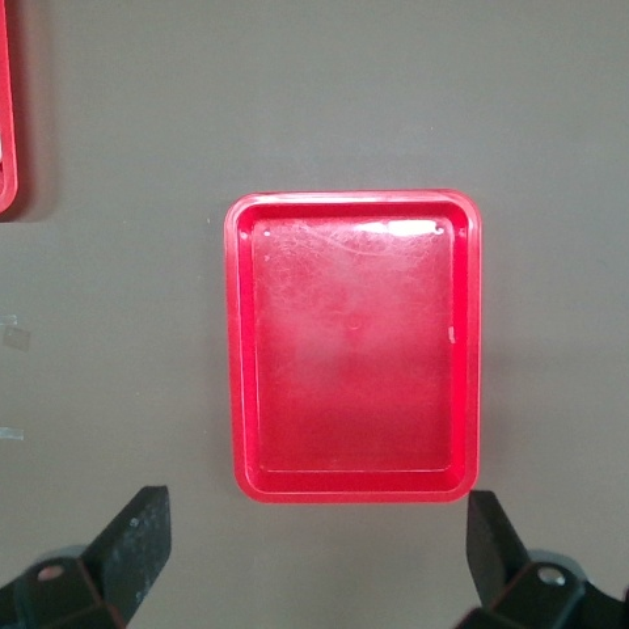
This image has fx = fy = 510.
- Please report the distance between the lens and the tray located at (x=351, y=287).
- 55.7 centimetres
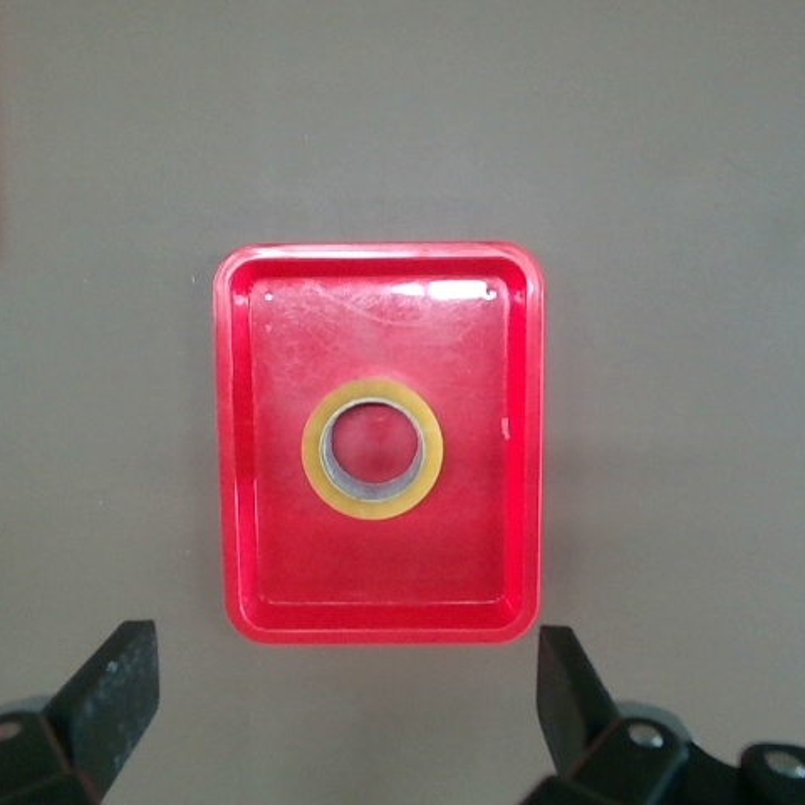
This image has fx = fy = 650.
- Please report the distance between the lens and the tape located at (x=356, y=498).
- 51.5 centimetres
